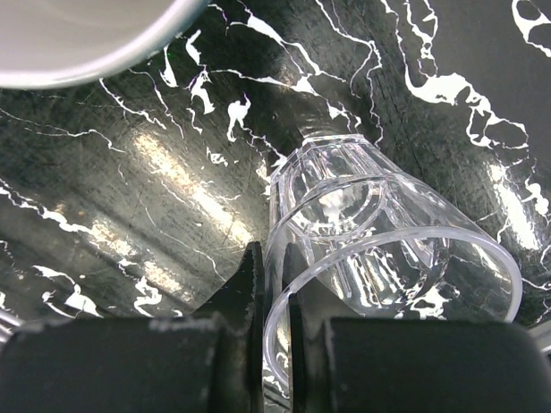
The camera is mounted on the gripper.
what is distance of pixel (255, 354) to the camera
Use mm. around 83 millimeters
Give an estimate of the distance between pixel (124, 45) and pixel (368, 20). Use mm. around 107 millimeters
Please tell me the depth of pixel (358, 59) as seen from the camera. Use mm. around 163 millimeters
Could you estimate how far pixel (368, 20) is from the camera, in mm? around 155 millimeters
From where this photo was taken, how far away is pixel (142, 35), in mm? around 150 millimeters
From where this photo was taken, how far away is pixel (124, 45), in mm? around 152 millimeters
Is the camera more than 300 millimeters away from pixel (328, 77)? no
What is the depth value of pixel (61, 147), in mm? around 172 millimeters
